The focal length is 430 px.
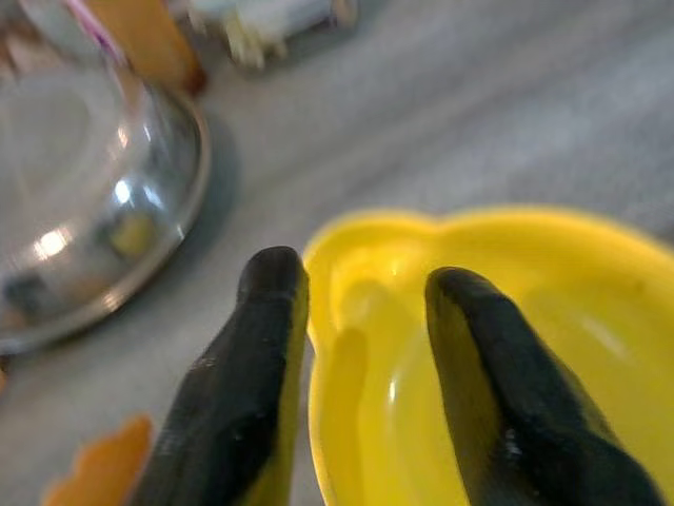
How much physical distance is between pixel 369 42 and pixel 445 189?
13.5 centimetres

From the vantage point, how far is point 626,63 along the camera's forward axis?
210 millimetres

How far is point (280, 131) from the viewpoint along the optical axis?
25.9 cm

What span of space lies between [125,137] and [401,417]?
0.18 metres

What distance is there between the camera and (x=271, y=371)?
0.200 ft

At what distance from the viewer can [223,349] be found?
66 mm

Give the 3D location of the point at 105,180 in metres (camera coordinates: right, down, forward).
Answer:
(-0.109, -0.033, 0.198)

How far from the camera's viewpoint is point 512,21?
0.821 feet

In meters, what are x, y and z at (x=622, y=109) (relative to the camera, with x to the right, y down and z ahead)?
(0.134, -0.067, 0.197)

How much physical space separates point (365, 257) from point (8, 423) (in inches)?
7.74

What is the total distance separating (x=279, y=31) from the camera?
0.26 metres

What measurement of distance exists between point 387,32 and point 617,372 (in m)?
0.24

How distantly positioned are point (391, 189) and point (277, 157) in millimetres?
75

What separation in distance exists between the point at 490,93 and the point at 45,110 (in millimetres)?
239

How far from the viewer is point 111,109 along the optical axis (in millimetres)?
219

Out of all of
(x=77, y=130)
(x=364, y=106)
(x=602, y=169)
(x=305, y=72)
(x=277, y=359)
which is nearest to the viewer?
(x=277, y=359)

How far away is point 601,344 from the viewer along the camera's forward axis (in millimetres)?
133

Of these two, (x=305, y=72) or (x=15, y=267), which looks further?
(x=305, y=72)

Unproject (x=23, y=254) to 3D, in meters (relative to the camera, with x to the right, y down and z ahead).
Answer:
(-0.140, 0.001, 0.187)

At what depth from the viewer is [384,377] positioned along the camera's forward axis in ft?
0.49

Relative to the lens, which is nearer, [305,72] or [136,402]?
[136,402]

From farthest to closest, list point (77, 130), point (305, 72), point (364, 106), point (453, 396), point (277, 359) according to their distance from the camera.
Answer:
point (305, 72) → point (364, 106) → point (77, 130) → point (453, 396) → point (277, 359)
